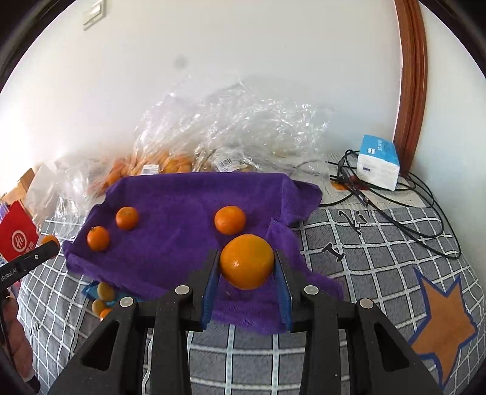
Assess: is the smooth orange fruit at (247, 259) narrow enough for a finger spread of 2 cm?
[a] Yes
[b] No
[b]
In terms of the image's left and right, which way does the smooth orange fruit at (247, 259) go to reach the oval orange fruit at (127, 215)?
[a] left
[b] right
[a]
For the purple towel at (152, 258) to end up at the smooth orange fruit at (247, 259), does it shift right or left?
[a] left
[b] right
[b]
